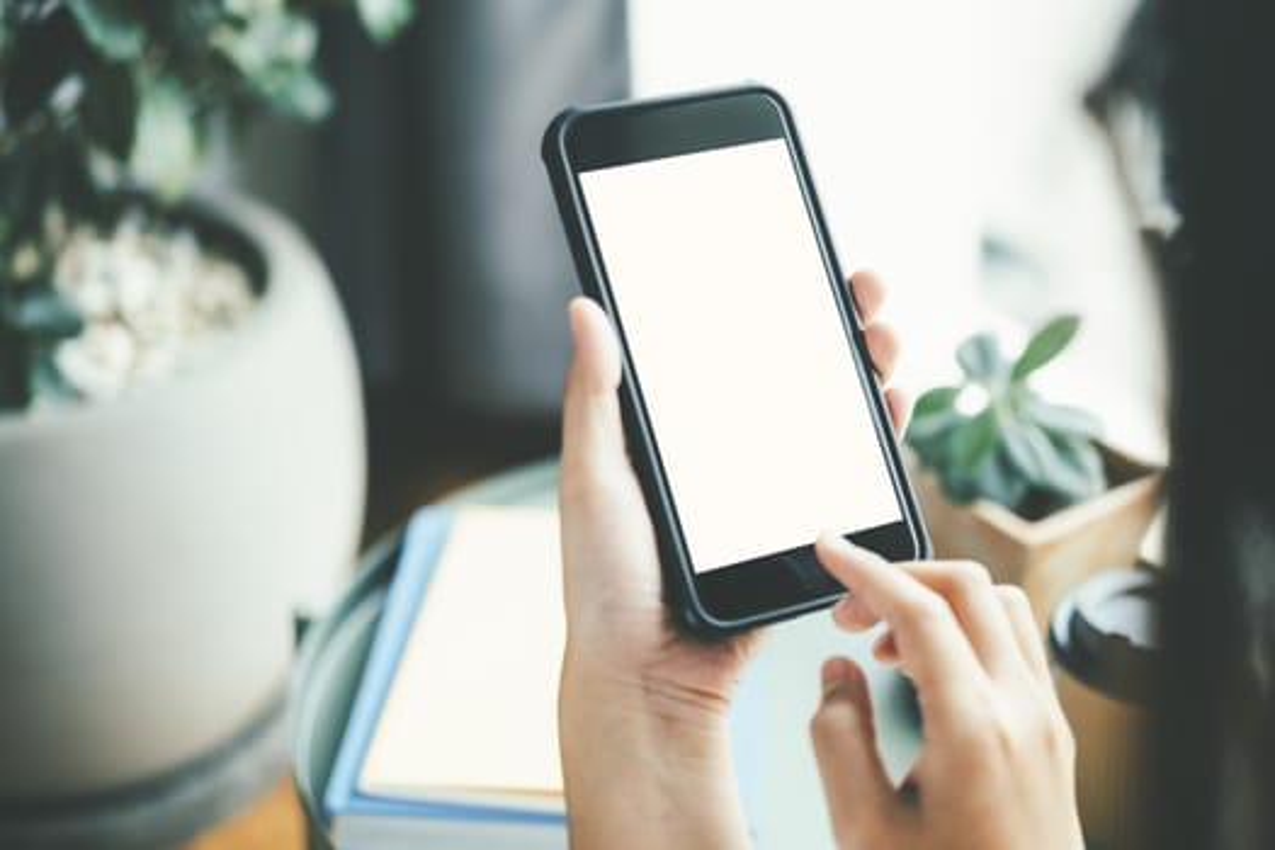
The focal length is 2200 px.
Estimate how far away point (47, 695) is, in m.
0.94
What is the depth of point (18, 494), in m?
0.89
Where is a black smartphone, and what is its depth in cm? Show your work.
Location: (732, 348)
Endpoints: (654, 100), (809, 610)
Span in the image = sqrt((809 - 654)^2 + (610 - 100)^2) = 533 px
Real span: about 15.4 cm
Depth = focal length * real span / span in the image = 2200 * 15.4 / 533 = 63.6 cm
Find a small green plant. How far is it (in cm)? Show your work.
Location: (1009, 431)
Endpoints: (958, 363), (1084, 499)
Span in the image = sqrt((1084 - 958)^2 + (499 - 363)^2) = 185 px
Real span: about 6.2 cm
Depth = focal length * real span / span in the image = 2200 * 6.2 / 185 = 73.7 cm
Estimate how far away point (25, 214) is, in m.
0.92
